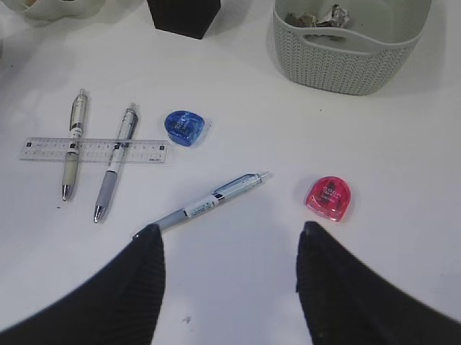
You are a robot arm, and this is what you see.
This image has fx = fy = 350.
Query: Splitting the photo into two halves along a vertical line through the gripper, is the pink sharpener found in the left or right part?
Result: right
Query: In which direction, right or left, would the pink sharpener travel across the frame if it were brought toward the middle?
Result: left
